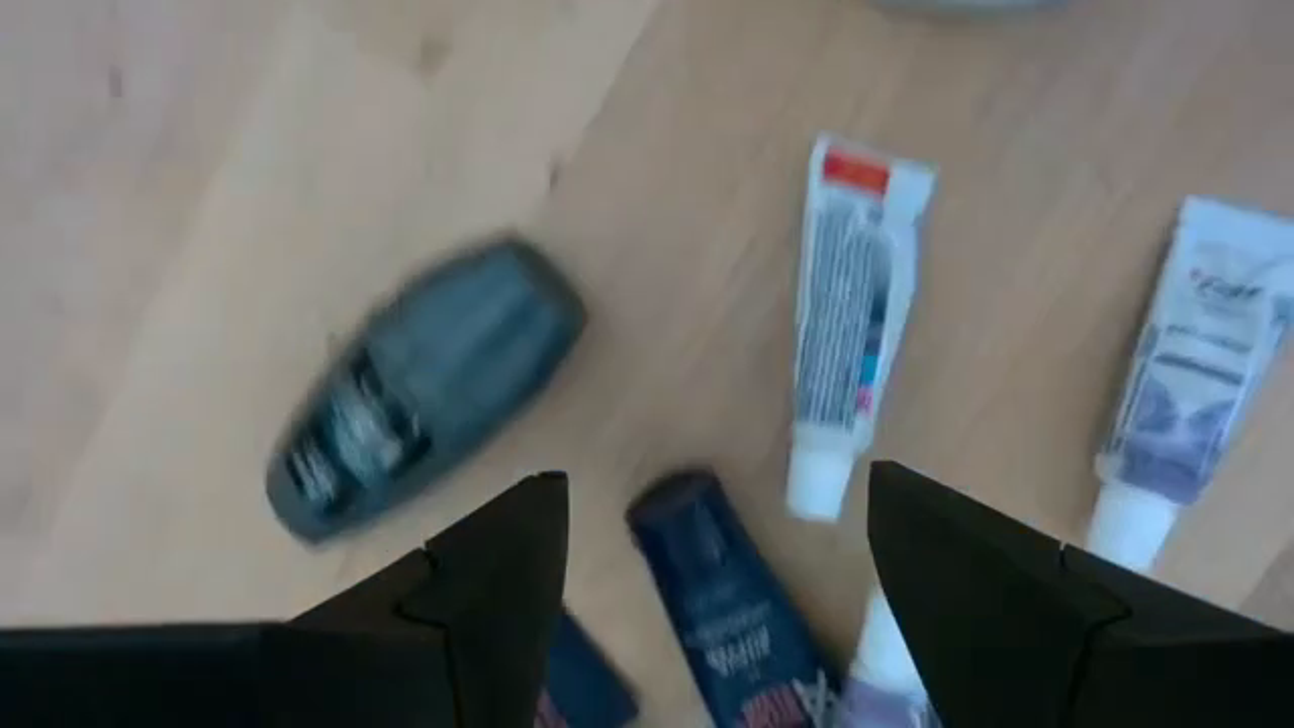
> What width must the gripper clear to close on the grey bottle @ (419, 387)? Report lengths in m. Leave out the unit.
0.043
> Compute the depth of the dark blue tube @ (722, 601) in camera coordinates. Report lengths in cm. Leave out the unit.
17.8
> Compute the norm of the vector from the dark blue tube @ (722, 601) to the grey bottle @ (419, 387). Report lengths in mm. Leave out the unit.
98
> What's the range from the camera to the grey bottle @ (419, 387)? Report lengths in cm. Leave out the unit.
16.2
